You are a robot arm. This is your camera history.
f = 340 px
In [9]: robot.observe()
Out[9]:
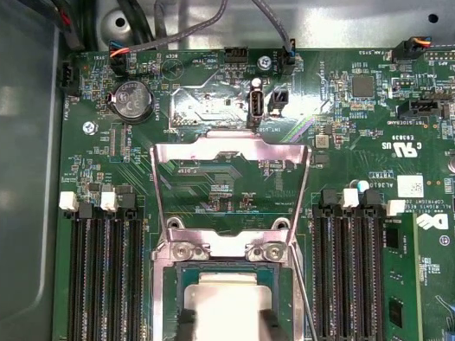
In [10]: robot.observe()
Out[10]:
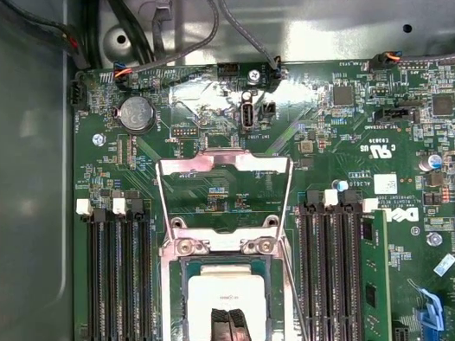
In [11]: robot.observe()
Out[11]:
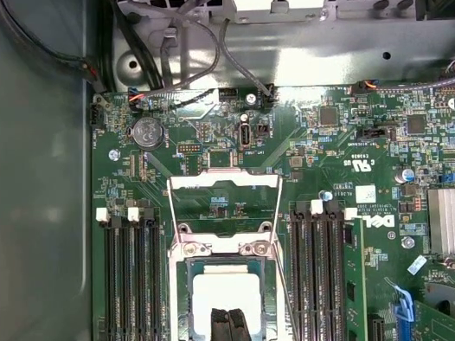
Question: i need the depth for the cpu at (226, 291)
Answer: The depth is 216 mm.

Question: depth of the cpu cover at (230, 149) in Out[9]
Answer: I'd say 178 mm.

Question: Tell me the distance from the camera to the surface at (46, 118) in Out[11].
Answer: It's roughly 179 mm from the lens.

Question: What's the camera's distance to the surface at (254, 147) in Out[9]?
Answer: 182 mm or so.

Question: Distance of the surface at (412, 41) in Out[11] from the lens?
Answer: That's 256 mm.

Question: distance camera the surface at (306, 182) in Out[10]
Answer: Estimated at 203 mm.

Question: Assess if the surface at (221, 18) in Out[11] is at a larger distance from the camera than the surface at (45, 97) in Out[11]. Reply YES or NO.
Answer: YES

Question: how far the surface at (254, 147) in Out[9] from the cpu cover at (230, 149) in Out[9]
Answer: approx 13 mm

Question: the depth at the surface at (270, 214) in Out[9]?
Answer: It's 178 mm away.

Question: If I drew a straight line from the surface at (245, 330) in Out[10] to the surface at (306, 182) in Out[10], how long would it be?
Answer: They're about 98 mm apart.

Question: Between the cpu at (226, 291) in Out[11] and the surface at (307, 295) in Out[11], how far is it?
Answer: ~54 mm

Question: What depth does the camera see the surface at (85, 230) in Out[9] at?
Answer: Around 172 mm.

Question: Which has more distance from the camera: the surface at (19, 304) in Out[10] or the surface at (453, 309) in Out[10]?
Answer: The surface at (453, 309) in Out[10] is farther.

